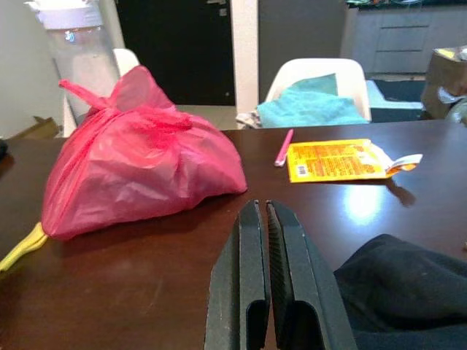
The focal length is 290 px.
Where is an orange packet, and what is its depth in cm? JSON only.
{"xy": [332, 159], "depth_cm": 41.2}
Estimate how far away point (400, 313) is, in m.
0.193
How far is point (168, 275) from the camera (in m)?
0.265
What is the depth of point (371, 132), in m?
0.487
